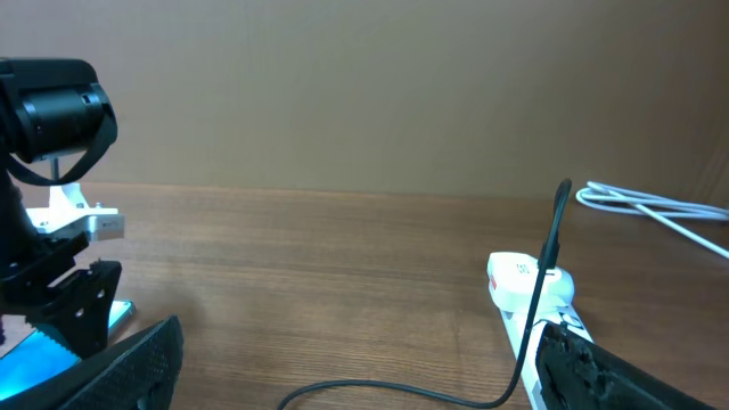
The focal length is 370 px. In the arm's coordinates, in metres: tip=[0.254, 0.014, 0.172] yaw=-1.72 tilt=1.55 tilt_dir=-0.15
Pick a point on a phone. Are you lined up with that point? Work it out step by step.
Phone: pixel (39, 359)
Going straight down, the gripper lands: below the picture
Gap right in the picture: about -0.267 m
Gap up in the picture: about 0.149 m
Picture right, in the arm's axes = (cos(yaw), sin(yaw)) = (cos(-1.72), sin(-1.72)) = (-0.149, -0.989)
Picture up, in the arm's axes = (-sin(yaw), cos(yaw)) = (0.989, -0.149)
Move = gap right * picture right + gap up * picture up = -0.267 * (-0.149, -0.989) + 0.149 * (0.989, -0.149) = (0.187, 0.242) m
Target = tip + move = (0.254, 0.014) + (0.187, 0.242) = (0.441, 0.256) m
Distance to move = sqrt(0.187^2 + 0.242^2) = 0.306 m
Lined up (within 0.02 m)? 0.306 >= 0.02, so no
